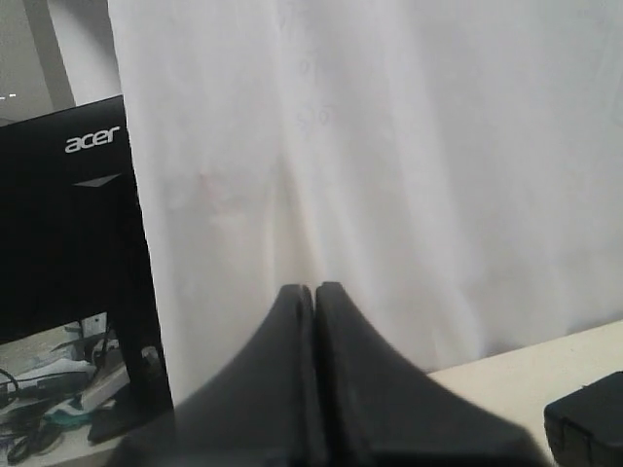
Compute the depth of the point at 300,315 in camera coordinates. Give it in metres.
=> 0.096 m
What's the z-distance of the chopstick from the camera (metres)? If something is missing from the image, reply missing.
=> missing
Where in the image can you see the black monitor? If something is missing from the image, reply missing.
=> 58,223
